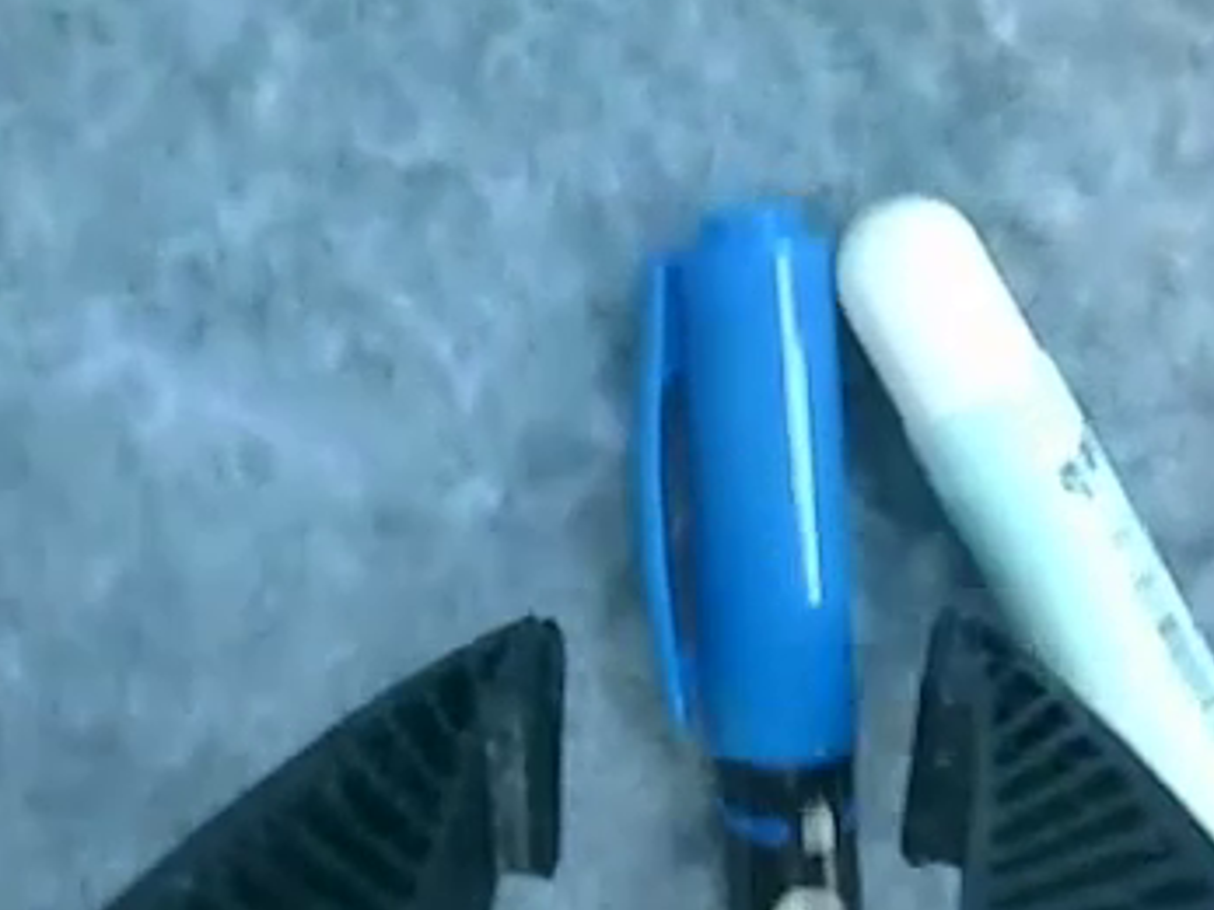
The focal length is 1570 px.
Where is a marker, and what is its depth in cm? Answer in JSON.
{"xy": [736, 442], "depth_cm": 11.7}
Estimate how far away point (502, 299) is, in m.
0.124
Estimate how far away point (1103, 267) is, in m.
0.124
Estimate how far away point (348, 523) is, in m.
0.126
